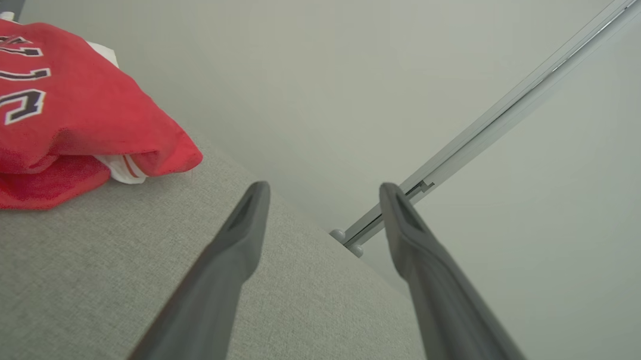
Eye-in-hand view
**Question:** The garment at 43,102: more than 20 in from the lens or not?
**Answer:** No

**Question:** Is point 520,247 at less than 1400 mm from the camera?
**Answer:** Yes

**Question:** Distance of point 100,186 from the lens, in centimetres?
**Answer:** 25.2

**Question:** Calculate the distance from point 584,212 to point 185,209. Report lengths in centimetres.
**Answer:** 89.3

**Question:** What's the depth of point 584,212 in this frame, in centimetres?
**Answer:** 68.8

